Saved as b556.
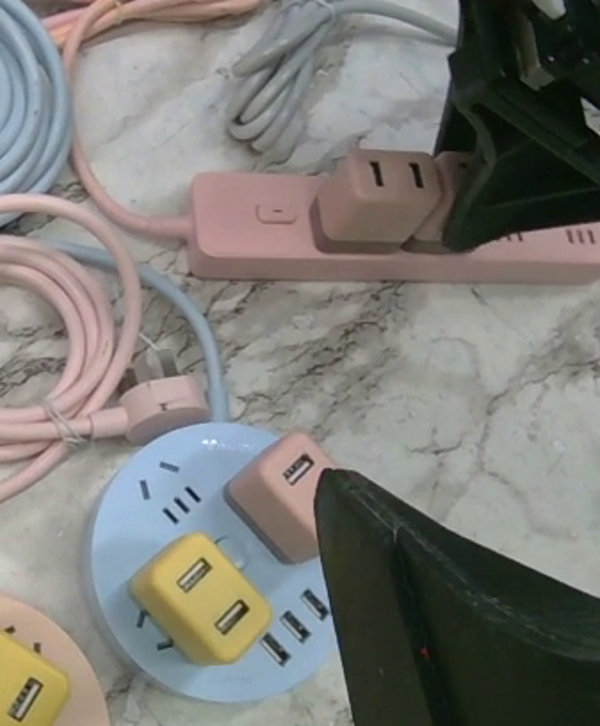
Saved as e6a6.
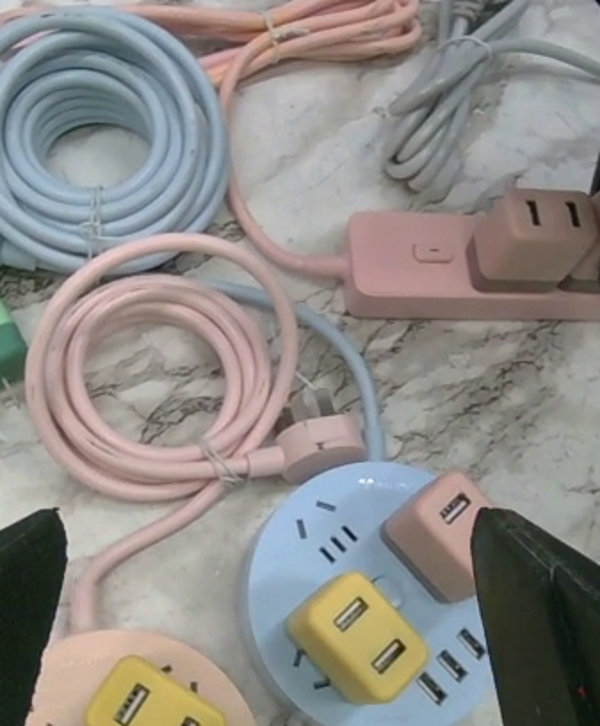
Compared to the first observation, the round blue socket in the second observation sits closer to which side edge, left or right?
right
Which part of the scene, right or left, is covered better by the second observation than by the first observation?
left
